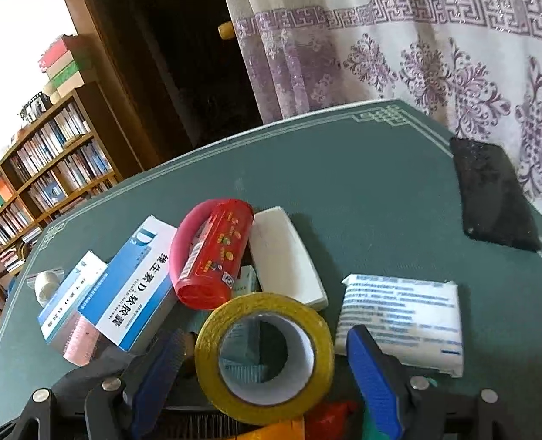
What depth would a depth sensor at the camera report for the surface at (324, 170) in m?

0.285

Estimate the true distance between the surface at (220, 382) and the surface at (389, 167). Report lengths in m.

0.255

The surface at (86, 100) vs the surface at (197, 190): is the first one farther from the camera?

Yes

Give me the depth of the surface at (278, 273). Report lengths in m.

0.178

Compute the depth of the surface at (308, 146) in camera coordinates. Report lengths in m.

0.338

What's the depth of the surface at (220, 382) in this frame in m?

0.091

In this picture, how far from the camera is the surface at (389, 167) in m?

0.261

